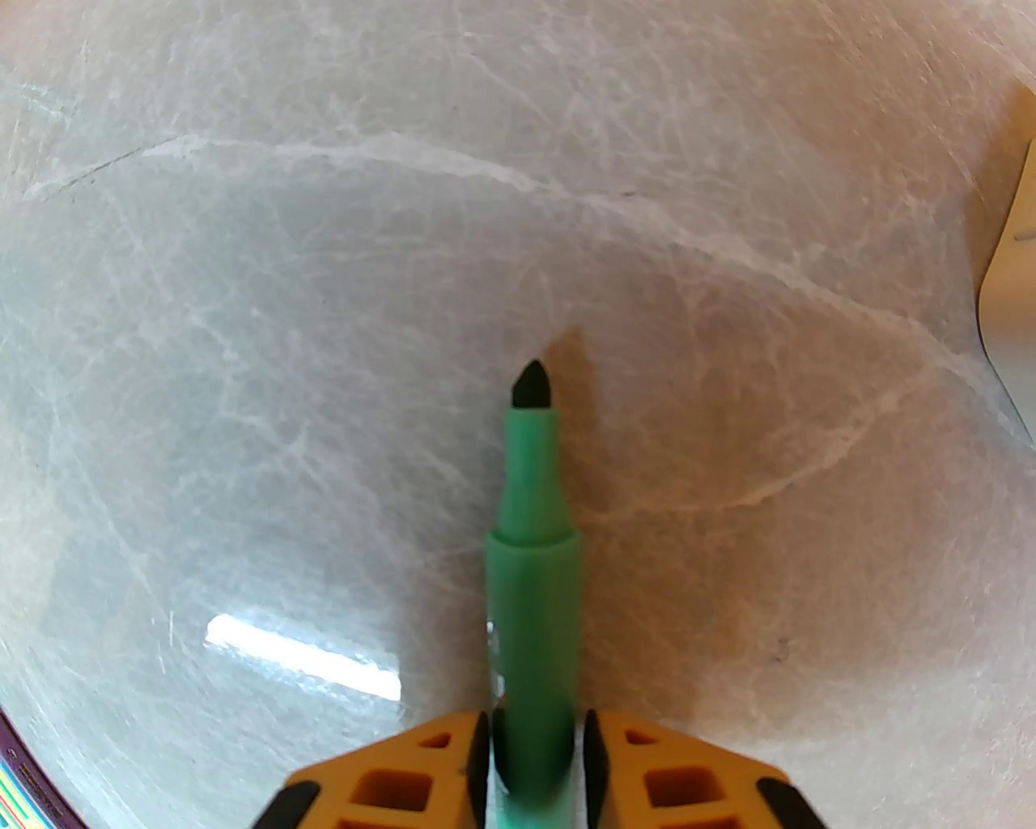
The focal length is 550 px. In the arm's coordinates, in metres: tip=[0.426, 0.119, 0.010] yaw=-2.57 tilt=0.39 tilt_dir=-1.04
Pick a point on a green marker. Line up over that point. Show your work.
Green marker: pixel (533, 598)
Going straight down, the gripper lands at: (534, 715)
Gap right in the image ≈ 0.000 m
Gap up in the image ≈ 0.027 m
Image right, in the arm's axes = (cos(yaw), sin(yaw)) = (cos(-2.57), sin(-2.57)) = (-0.841, -0.541)
Image up, in the arm's axes = (-sin(yaw), cos(yaw)) = (0.541, -0.841)
Move = gap right × image right + gap up × image up = 0.000 × (-0.841, -0.541) + 0.027 × (0.541, -0.841) = (0.015, -0.023) m
New position = tip + move = (0.426, 0.119) + (0.015, -0.023) = (0.441, 0.096) m
Length of the move = √(0.015² + (-0.023)²) = 0.027 m
Lined up to begin with (within 0.02 m)? 0.027 ≥ 0.02, so no
